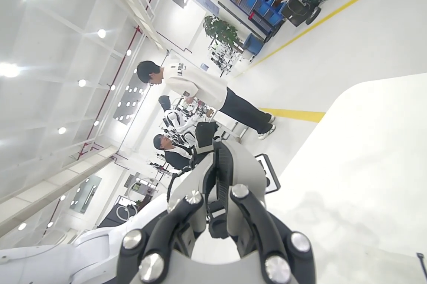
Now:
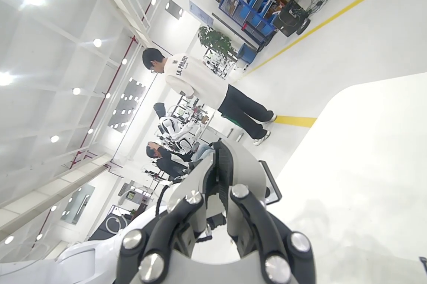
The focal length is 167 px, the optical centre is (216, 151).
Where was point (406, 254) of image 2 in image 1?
[404, 250]
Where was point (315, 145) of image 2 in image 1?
[320, 142]
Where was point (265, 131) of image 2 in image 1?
[270, 125]
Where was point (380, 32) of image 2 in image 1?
[394, 22]
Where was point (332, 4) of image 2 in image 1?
out of view
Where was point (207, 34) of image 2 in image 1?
[213, 24]
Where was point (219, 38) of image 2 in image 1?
[225, 28]
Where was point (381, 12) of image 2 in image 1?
[396, 1]
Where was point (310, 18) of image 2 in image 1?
[321, 6]
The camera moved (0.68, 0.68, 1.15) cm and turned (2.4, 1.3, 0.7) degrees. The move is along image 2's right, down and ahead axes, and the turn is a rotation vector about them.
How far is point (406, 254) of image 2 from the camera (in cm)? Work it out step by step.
Same point in image 1: (404, 250)
Lens distortion: small
Corrected for the turn = (404, 250) rotated by (-2.4, -1.3, -0.7) degrees = (401, 255)
Parallax in x = 401 − 406 = -5 px, too small to triangulate
Depth by eye ≈ 19.7 cm
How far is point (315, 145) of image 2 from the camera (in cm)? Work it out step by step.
Same point in image 1: (320, 142)
Lens distortion: small
Corrected for the turn = (320, 142) rotated by (-2.4, -1.3, -0.7) degrees = (315, 148)
Parallax in y = 148 − 145 = 3 px, too small to triangulate
Depth by eye ≈ 41.3 cm
